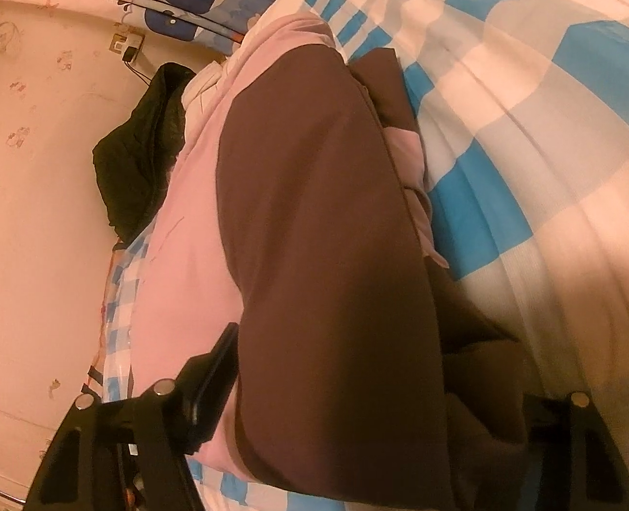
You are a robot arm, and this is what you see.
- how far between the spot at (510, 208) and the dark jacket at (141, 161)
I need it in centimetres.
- 96.9 centimetres.
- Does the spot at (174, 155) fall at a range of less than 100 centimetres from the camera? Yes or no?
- Yes.
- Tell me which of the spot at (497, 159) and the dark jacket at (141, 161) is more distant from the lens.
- The dark jacket at (141, 161).
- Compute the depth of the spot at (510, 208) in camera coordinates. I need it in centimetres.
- 9.4 centimetres.
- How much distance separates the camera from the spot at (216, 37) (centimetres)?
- 73.5 centimetres.
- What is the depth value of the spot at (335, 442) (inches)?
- 2.6 inches.
